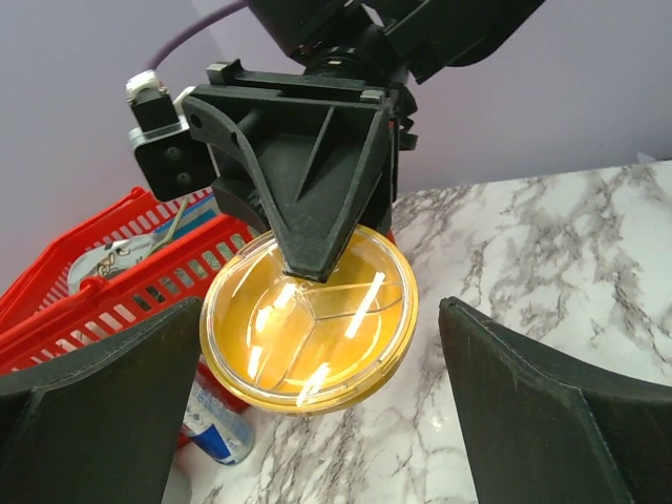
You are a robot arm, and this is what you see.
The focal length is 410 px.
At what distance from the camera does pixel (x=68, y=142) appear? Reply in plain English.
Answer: Pixel (x=68, y=142) sits 63.3 cm from the camera.
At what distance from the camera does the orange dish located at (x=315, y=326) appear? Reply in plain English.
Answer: The orange dish located at (x=315, y=326) sits 14.0 cm from the camera.
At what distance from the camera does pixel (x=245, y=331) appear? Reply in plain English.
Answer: Pixel (x=245, y=331) sits 14.2 cm from the camera.
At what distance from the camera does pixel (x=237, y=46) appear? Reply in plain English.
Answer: Pixel (x=237, y=46) sits 79.4 cm from the camera.
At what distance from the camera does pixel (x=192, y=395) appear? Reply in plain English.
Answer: Pixel (x=192, y=395) sits 40.1 cm from the camera.
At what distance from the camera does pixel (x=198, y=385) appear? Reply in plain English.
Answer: Pixel (x=198, y=385) sits 41.1 cm from the camera.
